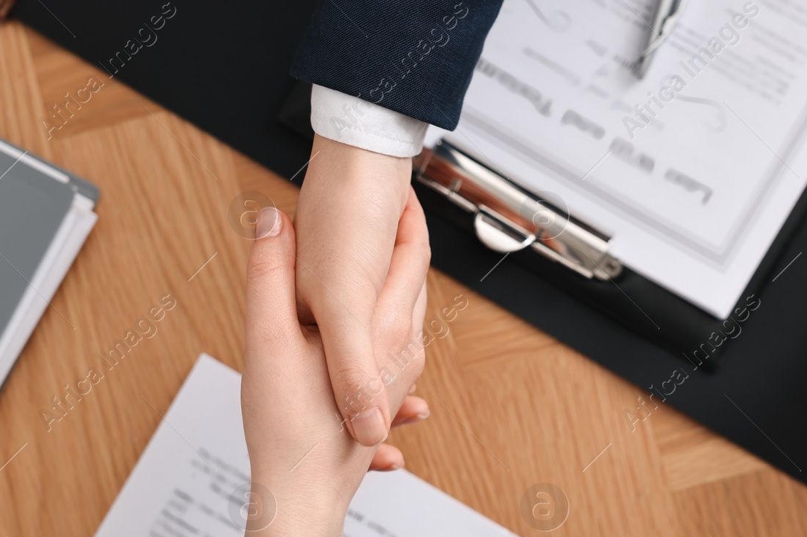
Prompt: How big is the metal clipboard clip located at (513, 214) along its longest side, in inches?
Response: 5.1

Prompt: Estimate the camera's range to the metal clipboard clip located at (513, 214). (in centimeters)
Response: 48.6

